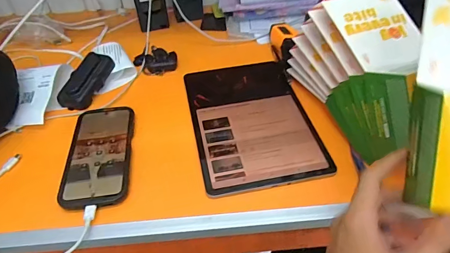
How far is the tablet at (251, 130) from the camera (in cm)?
49.6
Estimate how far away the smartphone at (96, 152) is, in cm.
44.6
